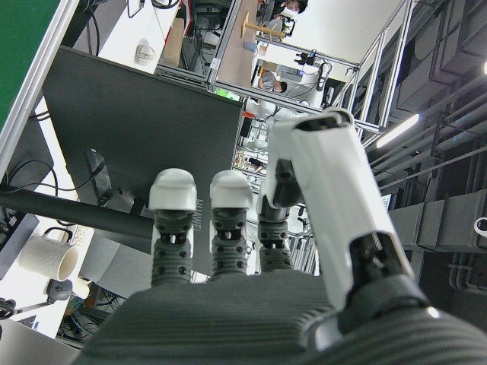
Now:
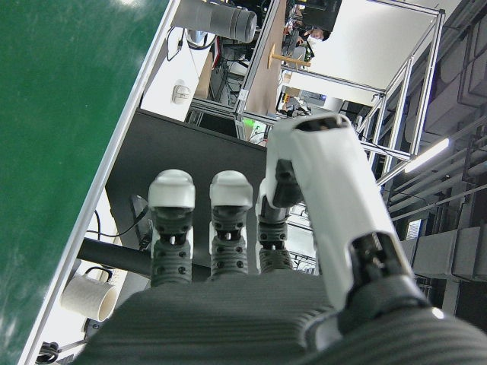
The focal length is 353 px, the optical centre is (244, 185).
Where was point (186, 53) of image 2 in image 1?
[150, 11]
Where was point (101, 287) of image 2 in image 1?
[61, 247]
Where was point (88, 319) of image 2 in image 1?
[50, 281]
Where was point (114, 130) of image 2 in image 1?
[39, 50]
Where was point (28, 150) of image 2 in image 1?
out of view
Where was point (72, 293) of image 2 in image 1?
[30, 252]
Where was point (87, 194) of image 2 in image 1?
[10, 114]
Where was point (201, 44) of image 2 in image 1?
[166, 3]
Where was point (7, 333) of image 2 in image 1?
out of view
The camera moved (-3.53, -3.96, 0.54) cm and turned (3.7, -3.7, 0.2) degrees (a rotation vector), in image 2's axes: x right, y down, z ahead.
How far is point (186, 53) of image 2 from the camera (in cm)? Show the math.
Match in image 1: (150, 11)
Lens distortion: small
Without the rotation = (150, 11) rotated by (-3.7, 3.7, -0.2) degrees = (176, 41)
Shift in y = 41 - 53 = -12 px
Pixels from centre = 41 - 185 = -144 px
Depth = (focal length · move down - pixels from centre · move ahead) / shift = (353 · (-3.96) - (-144) · 0.54) / (-12) = (-1397.88 - (-77.76)) / (-12) = -1320.12 / (-12) = 110.0 cm
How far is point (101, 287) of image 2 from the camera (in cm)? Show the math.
Match in image 1: (61, 247)
Lens distortion: small
Without the rotation = (61, 247) rotated by (-3.7, 3.7, -0.2) degrees = (87, 269)
Shift in y = 269 - 287 = -18 px
Pixels from centre = 269 - 185 = 84 px
Depth = (focal length · move down - pixels from centre · move ahead) / shift = (353 · (-3.96) - 84 · 0.54) / (-18) = (-1397.88 - 45.36) / (-18) = -1443.24 / (-18) = 80.2 cm
